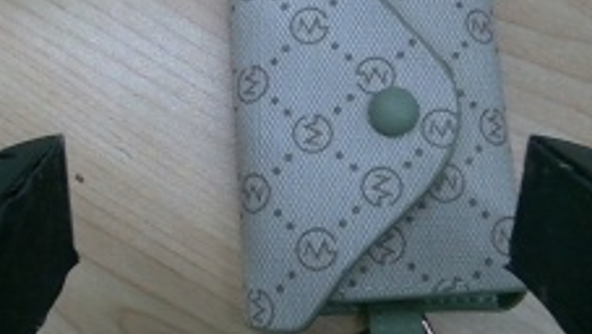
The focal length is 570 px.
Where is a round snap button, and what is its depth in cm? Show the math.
Position in the image: (392, 108)
Opposite edges: (370, 123), (416, 100)
Span in the image = sqrt((416 - 370)**2 + (123 - 100)**2) = 51 px
Actual span ~ 1.1 cm
Depth = focal length * actual span / span in the image = 570 * 1.1 / 51 = 12.3 cm
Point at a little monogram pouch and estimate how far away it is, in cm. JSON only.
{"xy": [376, 173], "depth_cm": 11.9}
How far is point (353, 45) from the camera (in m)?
0.124
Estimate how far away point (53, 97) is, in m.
0.148
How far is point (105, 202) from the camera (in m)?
0.143
